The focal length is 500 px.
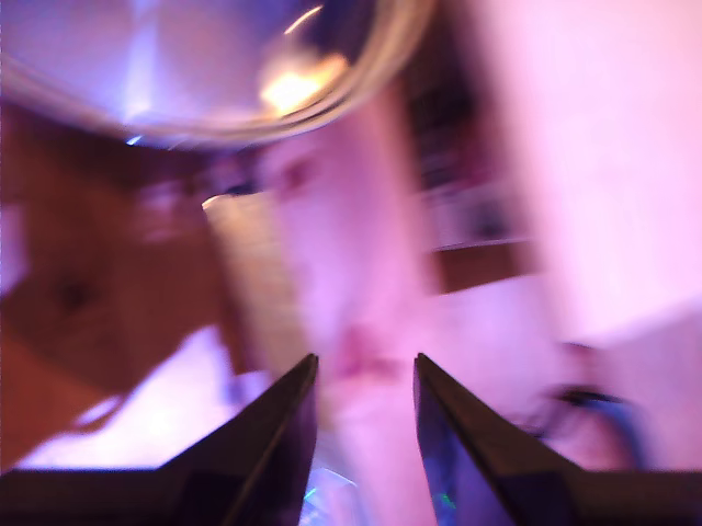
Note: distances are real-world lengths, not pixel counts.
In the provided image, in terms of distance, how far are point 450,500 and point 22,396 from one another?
254 mm

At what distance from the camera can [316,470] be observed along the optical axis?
0.324 metres

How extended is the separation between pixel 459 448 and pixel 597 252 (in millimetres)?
215

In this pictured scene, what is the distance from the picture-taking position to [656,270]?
28.9 centimetres

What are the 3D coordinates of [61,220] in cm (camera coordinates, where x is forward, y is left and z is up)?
(28.1, 16.5, 2.4)

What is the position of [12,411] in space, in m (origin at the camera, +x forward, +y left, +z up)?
(0.259, 0.178, -0.077)

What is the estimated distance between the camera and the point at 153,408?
28.7cm

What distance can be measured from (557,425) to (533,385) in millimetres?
41

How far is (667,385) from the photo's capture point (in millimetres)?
483

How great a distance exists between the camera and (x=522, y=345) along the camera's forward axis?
415 millimetres

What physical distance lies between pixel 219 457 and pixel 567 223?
23.3cm

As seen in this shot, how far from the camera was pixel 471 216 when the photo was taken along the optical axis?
346 mm

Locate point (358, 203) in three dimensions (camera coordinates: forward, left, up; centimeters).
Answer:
(36.5, 0.0, 4.4)

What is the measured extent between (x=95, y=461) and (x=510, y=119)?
0.960 ft

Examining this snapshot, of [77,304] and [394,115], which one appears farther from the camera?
[394,115]

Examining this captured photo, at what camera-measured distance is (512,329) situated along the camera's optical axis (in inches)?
16.26

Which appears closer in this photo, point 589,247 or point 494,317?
point 589,247

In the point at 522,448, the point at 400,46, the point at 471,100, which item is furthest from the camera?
the point at 471,100

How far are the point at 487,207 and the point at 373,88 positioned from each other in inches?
5.08

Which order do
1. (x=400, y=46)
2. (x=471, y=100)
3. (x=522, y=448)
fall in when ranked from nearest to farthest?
(x=522, y=448) < (x=400, y=46) < (x=471, y=100)

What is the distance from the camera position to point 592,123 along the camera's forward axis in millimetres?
286

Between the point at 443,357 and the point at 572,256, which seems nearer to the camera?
the point at 572,256

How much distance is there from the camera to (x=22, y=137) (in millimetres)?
278
